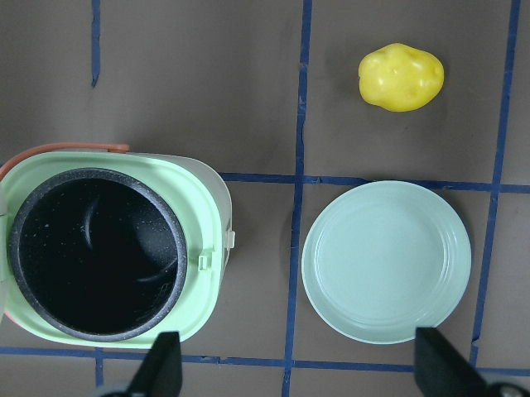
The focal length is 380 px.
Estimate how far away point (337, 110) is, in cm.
45.3
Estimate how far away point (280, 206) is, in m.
0.469
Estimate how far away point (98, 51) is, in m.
0.448
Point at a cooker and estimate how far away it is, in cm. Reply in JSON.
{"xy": [208, 198], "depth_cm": 30.3}
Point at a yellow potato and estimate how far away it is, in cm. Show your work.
Pixel: (401, 76)
Endpoints: (359, 65), (440, 92)
Apparent span = sqrt((440 - 359)**2 + (92 - 65)**2) = 85 px
Physical span ~ 9.1 cm
Distance = focal length * physical span / apparent span = 380 * 9.1 / 85 = 40.7 cm
